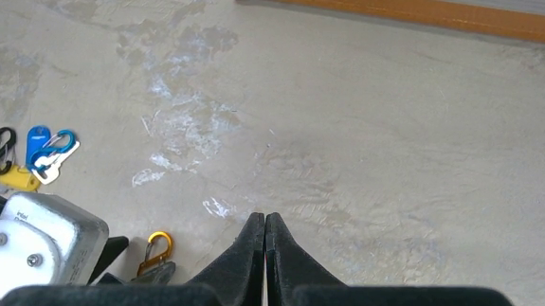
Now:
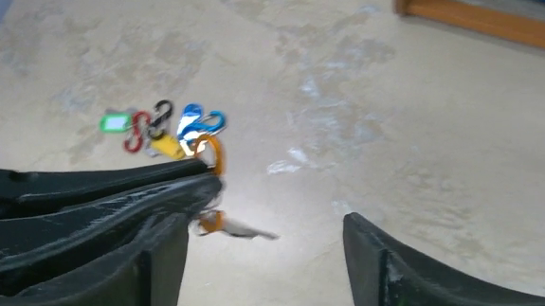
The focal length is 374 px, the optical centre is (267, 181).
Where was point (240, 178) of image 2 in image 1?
[104, 197]
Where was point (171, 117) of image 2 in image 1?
[15, 146]
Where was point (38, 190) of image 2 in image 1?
moved
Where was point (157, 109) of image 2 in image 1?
out of view
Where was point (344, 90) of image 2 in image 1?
[194, 84]
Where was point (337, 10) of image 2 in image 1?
[174, 1]
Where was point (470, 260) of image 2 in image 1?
[340, 230]
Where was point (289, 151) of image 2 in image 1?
[150, 158]
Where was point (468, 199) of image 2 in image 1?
[329, 172]
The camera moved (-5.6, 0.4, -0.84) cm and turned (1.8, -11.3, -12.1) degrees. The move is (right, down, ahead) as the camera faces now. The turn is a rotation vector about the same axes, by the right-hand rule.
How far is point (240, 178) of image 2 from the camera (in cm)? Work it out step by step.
Same point in image 1: (104, 197)
Lens distortion: small
With the camera's turn undone = (104, 197) rotated by (-1.8, 11.3, 12.1) degrees = (184, 182)
Disparity in x = 184 - 240 = -56 px
Pixels from centre = 184 - 267 = -83 px
Depth = (focal length * move right - pixels from centre * move ahead) / disparity = (374 * (-5.6) - (-83) * (-0.84)) / (-56) = (-2094.4 - 69.72) / (-56) = -2164.12 / (-56) = 38.6 cm
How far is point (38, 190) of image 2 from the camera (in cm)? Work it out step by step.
Same point in image 1: it moved, so can't triangulate
Estimated depth: about 13.8 cm
